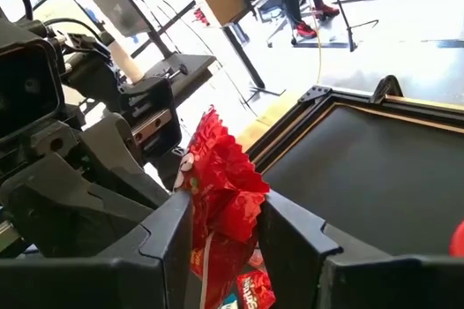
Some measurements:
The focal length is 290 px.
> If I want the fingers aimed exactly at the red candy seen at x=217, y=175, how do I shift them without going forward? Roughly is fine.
Left 0 cm, up 1 cm
